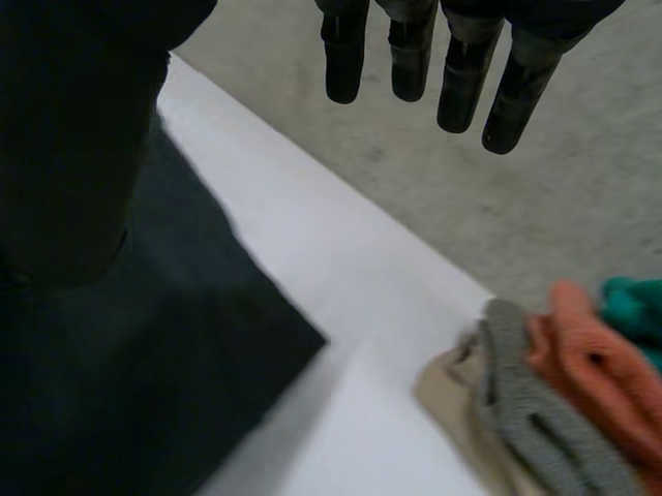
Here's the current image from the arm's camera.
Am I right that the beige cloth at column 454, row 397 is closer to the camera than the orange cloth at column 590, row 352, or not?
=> No
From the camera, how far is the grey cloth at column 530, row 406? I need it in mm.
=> Approx. 267 mm
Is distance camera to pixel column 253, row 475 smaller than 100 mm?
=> No
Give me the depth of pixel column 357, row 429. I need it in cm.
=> Approx. 28.6 cm
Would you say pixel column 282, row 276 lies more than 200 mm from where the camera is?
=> Yes
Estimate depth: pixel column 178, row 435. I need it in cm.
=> Approx. 20.9 cm
